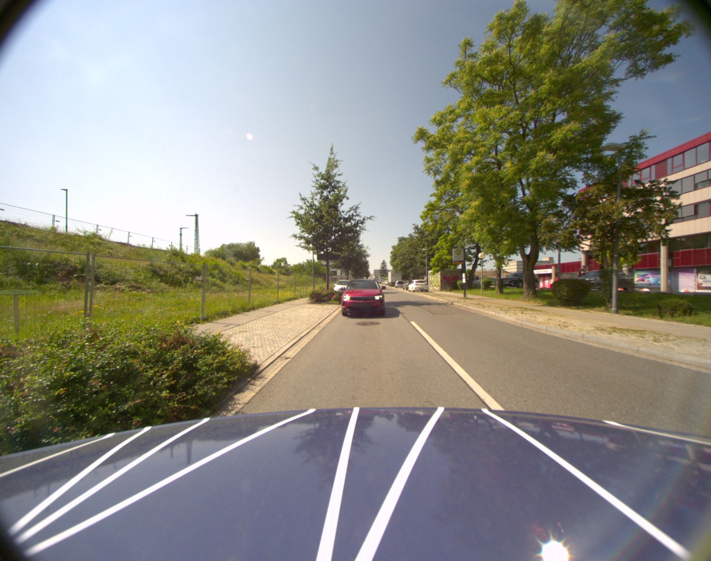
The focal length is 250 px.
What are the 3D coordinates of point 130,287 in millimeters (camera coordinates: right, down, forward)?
(-13567, 238, 14955)

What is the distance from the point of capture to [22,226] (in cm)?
1880

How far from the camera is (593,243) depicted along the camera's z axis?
9180 mm

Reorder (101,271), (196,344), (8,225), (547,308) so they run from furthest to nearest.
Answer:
(8,225)
(101,271)
(547,308)
(196,344)

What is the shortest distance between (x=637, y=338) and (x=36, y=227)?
36.8 m

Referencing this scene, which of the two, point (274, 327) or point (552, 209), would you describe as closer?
point (274, 327)

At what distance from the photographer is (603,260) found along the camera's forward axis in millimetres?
8917

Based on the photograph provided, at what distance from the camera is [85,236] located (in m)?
23.7

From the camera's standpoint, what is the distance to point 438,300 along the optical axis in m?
17.5

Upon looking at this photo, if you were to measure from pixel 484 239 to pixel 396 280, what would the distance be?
41.6 m

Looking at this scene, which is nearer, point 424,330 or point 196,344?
point 196,344

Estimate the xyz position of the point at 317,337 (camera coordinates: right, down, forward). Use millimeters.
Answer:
(-1168, 1592, 7387)

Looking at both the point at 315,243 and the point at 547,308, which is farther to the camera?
the point at 315,243

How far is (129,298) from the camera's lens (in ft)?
40.9

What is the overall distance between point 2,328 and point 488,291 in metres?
27.2

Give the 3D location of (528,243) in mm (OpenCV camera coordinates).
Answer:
(8616, -1992, 12568)

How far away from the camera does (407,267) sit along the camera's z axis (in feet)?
167

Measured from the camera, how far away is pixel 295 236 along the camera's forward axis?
1668cm

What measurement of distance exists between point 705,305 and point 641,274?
41246 mm

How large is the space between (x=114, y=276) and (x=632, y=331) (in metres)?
24.8

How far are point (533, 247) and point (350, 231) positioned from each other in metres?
10.7

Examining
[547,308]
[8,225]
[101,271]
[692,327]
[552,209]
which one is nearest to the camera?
[692,327]

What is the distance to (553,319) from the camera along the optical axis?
8.96 metres
